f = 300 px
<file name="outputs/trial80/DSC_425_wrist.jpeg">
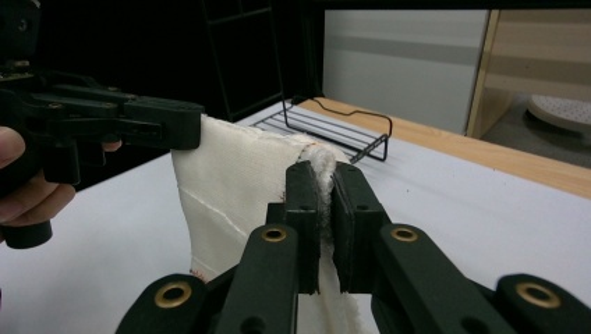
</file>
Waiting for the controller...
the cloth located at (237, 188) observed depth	169 millimetres.
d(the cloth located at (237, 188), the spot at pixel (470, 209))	269 millimetres.
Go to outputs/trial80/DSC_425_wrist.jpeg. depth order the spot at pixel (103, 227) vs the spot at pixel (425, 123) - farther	The spot at pixel (425, 123).
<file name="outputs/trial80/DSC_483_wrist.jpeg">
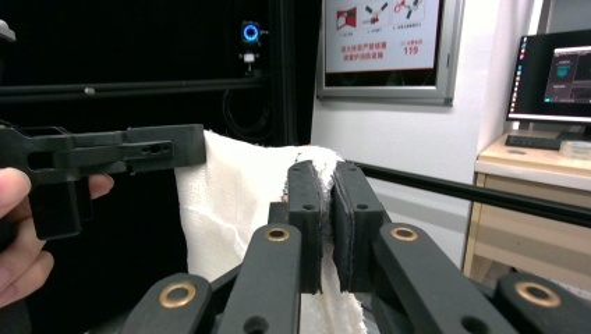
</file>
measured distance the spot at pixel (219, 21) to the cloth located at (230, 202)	1160 millimetres.
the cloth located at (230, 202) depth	181 millimetres.
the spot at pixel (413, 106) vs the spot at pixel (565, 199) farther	The spot at pixel (413, 106).
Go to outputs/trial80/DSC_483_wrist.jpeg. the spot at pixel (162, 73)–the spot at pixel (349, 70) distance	769 millimetres.
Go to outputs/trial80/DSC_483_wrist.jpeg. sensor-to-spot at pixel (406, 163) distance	1276 millimetres.
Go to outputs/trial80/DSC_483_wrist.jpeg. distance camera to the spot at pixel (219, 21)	1154 millimetres.
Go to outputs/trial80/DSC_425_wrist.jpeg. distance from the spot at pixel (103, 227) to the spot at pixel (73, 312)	117 millimetres.
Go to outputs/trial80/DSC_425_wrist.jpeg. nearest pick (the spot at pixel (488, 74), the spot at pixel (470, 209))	The spot at pixel (470, 209).
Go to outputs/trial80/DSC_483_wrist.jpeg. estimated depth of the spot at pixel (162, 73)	1044 millimetres.
